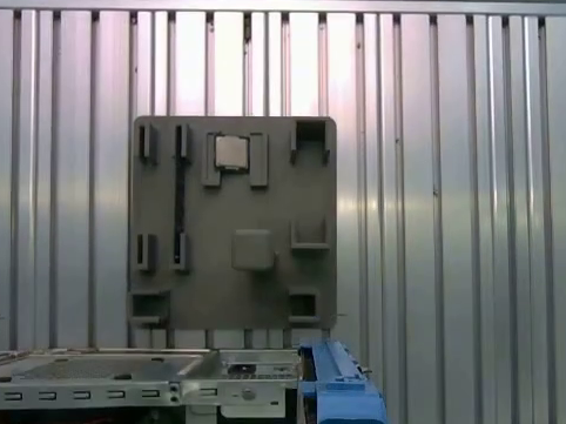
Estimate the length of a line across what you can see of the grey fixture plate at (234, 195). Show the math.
True size ≈ 21.5 cm
Opposite edges: (232, 328), (234, 118)
Apparent size = √((234 − 232)² + (328 − 118)²) = 210 px
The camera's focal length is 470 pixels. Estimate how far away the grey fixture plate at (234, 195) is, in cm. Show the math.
Distance from the camera = focal length × true size ÷ apparent size = 470 × 21.5 ÷ 210 = 48.1 cm
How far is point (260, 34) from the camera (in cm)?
49.0
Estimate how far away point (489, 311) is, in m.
0.488
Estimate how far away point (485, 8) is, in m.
0.498
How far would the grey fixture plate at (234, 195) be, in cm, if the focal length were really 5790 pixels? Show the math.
Distance from the camera = focal length × true size ÷ apparent size = 5790 × 21.5 ÷ 210 = 592.8 cm
